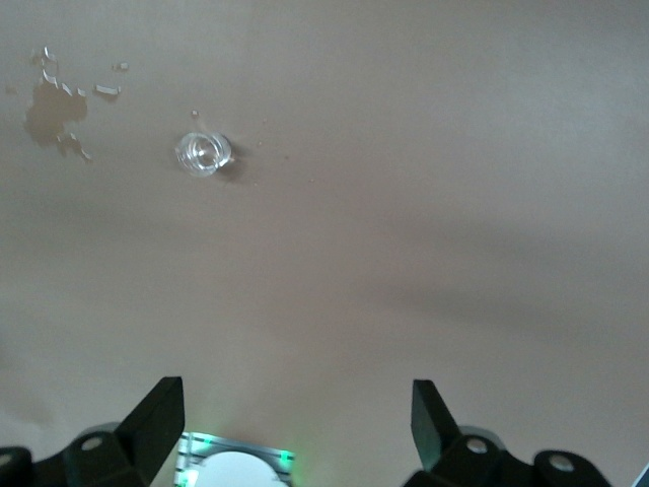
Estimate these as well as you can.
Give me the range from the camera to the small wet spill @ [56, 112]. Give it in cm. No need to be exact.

Roughly 49 cm

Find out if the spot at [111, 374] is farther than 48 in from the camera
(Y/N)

N

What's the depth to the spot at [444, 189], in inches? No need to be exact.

Roughly 20 in

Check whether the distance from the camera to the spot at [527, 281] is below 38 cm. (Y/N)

N

